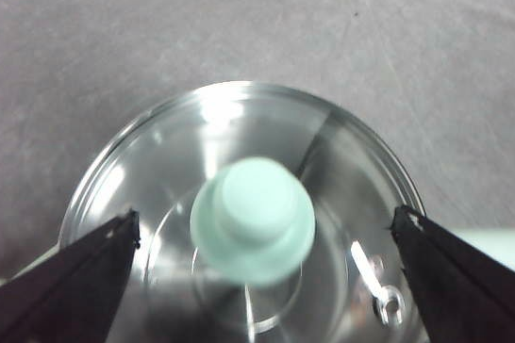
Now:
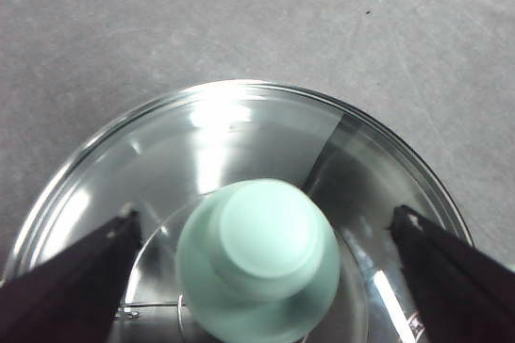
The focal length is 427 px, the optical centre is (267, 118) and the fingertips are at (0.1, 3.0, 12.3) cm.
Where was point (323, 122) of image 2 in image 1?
[312, 119]
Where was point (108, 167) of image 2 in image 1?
[138, 151]
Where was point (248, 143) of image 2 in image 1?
[247, 136]
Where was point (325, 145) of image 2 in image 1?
[314, 138]
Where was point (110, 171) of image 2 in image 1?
[139, 156]
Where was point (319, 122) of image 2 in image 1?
[308, 119]
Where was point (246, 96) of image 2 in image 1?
[244, 96]
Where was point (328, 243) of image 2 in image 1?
[305, 206]
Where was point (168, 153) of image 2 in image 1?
[182, 143]
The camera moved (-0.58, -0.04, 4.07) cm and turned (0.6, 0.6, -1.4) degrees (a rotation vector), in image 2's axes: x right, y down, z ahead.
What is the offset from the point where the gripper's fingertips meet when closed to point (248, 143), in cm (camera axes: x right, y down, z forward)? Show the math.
In image 1: (247, 136)
Lens distortion: small
With the camera's turn undone = (247, 136) rotated by (-0.6, -0.6, 1.4) degrees = (242, 140)
Parallax in x = 242 - 248 = -6 px, too small to triangulate
Estimated depth: about 18.9 cm
Right of the camera = (x - centre x) * depth / focal length = (248 - 267) * 18.9 / 427 = -0.8 cm
Down from the camera = (y - centre y) * depth / focal length = (143 - 118) * 18.9 / 427 = 1.1 cm
Offset = (right, down, depth) - fingertips = (-0.8, 1.1, 18.9) - (0.1, 3.0, 12.3) = (-0.9, -1.9, 6.6) cm
Is that point where the fingertips would close? no
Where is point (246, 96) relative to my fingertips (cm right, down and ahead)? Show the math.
In image 1: (244, 96)
Lens distortion: small
With the camera's turn undone = (244, 96) rotated by (-0.6, -0.6, 1.4) degrees = (240, 100)
Parallax in x = 240 - 246 = -6 px, too small to triangulate
Estimated depth: about 18.6 cm
Right of the camera = (x - centre x) * depth / focal length = (246 - 267) * 18.6 / 427 = -0.9 cm
Down from the camera = (y - centre y) * depth / focal length = (96 - 118) * 18.6 / 427 = -1.0 cm
Offset = (right, down, depth) - fingertips = (-0.9, -1.0, 18.6) - (0.1, 3.0, 12.3) = (-1.0, -4.0, 6.3) cm
Is that point where the fingertips would close? no
